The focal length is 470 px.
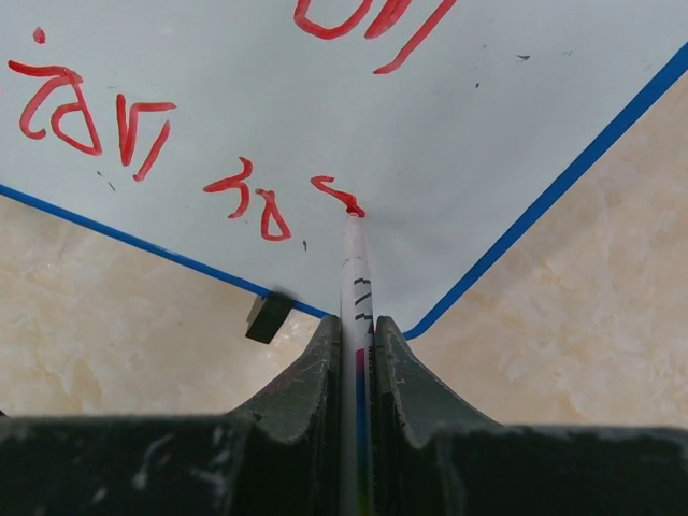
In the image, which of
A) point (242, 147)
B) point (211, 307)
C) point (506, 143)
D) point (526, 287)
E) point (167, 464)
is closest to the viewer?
point (167, 464)

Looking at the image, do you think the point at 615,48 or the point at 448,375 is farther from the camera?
the point at 448,375

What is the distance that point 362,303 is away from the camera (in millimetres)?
141

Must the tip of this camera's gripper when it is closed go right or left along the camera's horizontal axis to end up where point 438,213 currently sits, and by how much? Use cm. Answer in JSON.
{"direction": "right", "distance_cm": 2.9}

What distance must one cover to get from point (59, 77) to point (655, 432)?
19.4cm

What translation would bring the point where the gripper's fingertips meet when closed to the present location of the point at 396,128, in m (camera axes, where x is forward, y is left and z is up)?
(0.004, -0.011, 0.064)

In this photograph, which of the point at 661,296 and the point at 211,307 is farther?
the point at 661,296

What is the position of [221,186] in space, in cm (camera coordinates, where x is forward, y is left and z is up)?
(18.6, 4.8, 2.8)

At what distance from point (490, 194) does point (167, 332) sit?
7.86 inches

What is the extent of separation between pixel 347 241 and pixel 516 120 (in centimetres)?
6.9

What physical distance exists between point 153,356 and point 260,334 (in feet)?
0.247

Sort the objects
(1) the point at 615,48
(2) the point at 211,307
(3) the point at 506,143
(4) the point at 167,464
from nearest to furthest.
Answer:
(4) the point at 167,464 < (1) the point at 615,48 < (3) the point at 506,143 < (2) the point at 211,307

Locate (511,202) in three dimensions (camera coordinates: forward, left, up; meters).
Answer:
(0.162, -0.060, 0.020)

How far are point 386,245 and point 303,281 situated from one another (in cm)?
4.8

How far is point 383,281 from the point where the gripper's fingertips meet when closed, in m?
0.061

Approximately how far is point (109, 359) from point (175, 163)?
14.6 centimetres

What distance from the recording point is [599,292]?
0.301 meters

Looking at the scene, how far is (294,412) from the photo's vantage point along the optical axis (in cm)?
7.4

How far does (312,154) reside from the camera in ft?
0.547

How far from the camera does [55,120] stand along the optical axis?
179 millimetres

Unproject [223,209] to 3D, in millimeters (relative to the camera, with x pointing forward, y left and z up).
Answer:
(195, 49, 20)

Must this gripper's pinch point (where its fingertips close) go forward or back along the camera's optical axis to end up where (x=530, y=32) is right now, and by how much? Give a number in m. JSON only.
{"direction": "back", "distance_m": 0.023}

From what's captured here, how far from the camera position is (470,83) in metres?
0.138

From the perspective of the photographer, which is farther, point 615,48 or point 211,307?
point 211,307

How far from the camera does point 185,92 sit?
160mm

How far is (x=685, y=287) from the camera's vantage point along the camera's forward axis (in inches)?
12.12

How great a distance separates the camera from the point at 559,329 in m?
0.302
